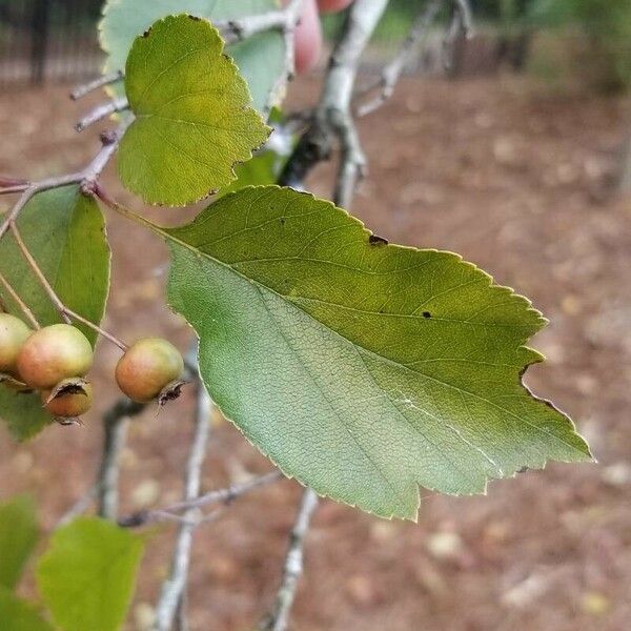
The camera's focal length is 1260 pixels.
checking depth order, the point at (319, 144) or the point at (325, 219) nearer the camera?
The point at (325, 219).
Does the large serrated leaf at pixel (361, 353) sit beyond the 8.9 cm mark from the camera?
Yes.
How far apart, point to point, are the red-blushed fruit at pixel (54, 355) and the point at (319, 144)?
8.4 cm.
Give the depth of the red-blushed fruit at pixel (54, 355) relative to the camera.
15.1 cm.
